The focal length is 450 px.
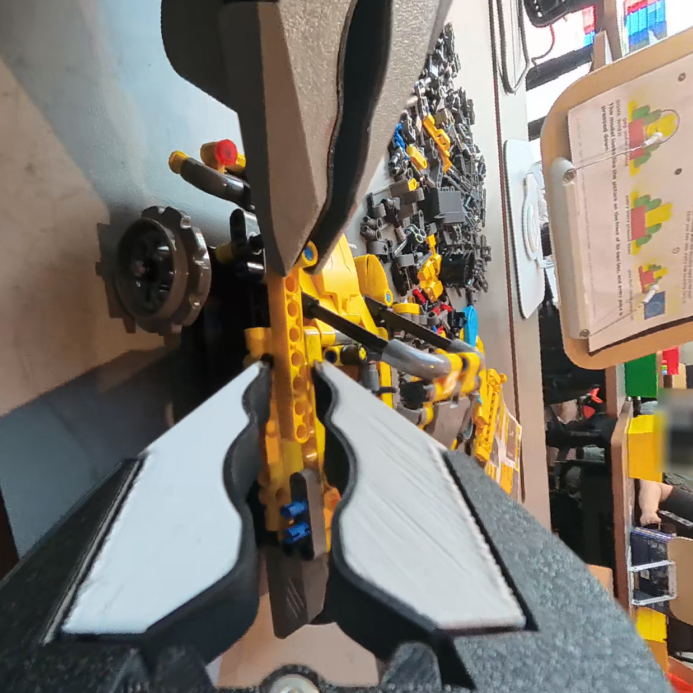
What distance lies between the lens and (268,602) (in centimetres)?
19.9

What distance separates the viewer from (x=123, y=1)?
17.3 cm

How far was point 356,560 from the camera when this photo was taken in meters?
0.069

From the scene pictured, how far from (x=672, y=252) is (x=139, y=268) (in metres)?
0.620

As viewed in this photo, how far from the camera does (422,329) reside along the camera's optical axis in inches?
7.06

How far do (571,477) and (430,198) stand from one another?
2.307 meters

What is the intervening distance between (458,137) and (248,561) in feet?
1.473

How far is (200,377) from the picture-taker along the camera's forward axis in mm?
180

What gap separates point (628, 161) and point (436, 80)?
250mm

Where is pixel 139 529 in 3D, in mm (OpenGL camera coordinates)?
(-36, -32, -70)

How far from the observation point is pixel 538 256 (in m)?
0.730

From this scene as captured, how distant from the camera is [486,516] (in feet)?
0.265

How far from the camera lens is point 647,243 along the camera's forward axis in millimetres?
577

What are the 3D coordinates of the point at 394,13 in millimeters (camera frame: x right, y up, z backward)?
(10, 79, -126)

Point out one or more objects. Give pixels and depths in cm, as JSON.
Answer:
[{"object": "beam", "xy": [290, 335], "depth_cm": 14.3}, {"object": "toothed grey wheel", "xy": [161, 271], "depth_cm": 14.7}, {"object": "printed sheet", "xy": [690, 167], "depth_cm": 54.7}]
